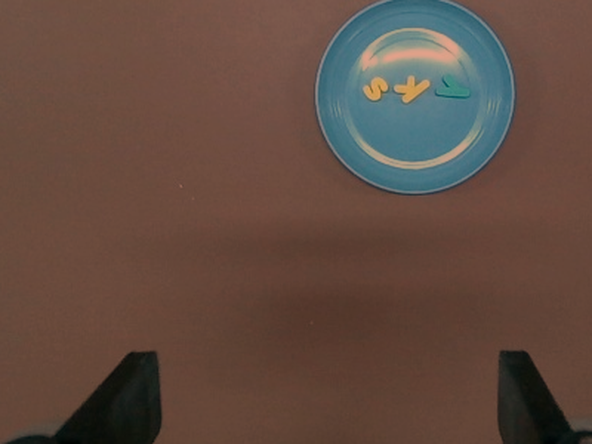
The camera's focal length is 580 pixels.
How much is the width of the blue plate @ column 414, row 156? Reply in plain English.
Around 19.7 cm across.
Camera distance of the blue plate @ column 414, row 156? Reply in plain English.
59.2 cm, roughly.
